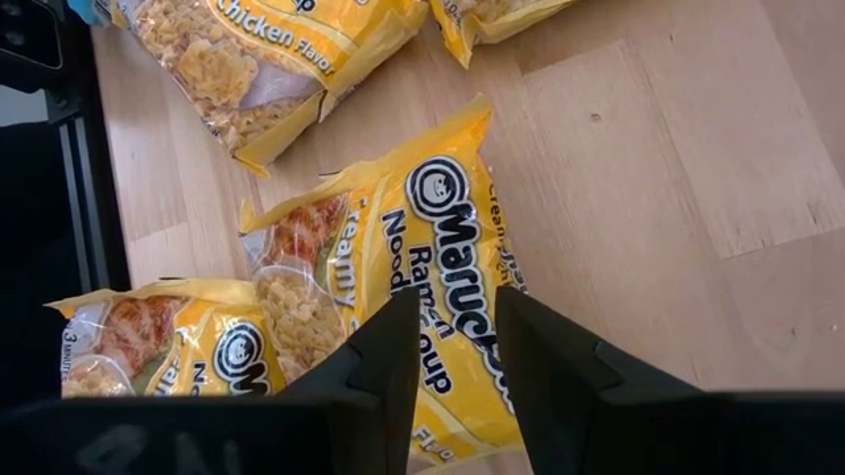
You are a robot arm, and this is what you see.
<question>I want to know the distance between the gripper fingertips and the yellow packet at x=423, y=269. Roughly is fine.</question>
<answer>Looks like 2 in.</answer>
